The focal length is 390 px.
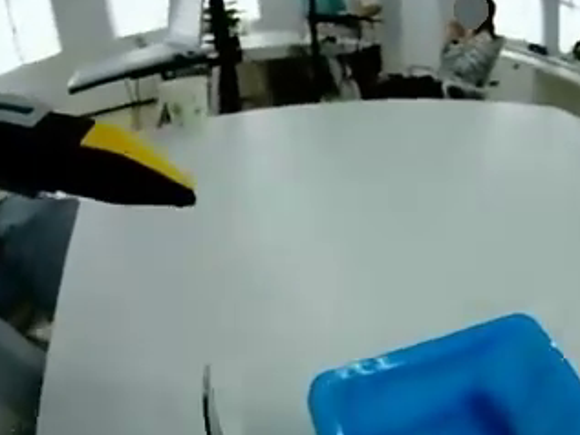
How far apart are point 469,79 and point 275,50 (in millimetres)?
1042

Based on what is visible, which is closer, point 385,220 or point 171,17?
point 385,220

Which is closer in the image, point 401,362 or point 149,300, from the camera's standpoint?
point 401,362

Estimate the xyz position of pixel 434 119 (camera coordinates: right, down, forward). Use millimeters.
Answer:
(256, -174, 630)

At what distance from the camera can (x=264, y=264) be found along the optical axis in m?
0.287

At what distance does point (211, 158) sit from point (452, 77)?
1.827 meters

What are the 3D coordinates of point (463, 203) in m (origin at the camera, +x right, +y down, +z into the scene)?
(0.180, -0.019, 0.371)

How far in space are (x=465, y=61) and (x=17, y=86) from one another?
3915 millimetres

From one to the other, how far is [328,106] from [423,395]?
60.1 centimetres

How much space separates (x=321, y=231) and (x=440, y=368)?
182 millimetres

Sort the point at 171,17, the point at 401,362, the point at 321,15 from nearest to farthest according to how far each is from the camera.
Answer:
the point at 401,362 → the point at 171,17 → the point at 321,15

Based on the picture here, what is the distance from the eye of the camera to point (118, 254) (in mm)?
297

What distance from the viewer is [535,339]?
152mm

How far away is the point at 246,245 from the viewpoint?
308 mm

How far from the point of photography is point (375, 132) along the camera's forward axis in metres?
0.558

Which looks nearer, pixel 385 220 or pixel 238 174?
pixel 385 220

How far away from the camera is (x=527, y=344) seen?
15.6 centimetres

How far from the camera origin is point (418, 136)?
54.8 centimetres

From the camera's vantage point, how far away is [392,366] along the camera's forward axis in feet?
0.476

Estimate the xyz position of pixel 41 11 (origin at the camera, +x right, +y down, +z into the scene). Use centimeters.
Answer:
(-228.6, -217.2, 284.7)

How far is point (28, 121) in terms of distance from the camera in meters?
0.120

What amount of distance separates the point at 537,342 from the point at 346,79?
2272 millimetres

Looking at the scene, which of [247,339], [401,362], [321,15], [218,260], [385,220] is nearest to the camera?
[401,362]
